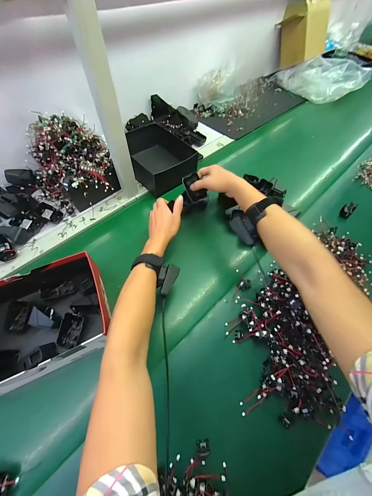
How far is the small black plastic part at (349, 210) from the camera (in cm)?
60.7
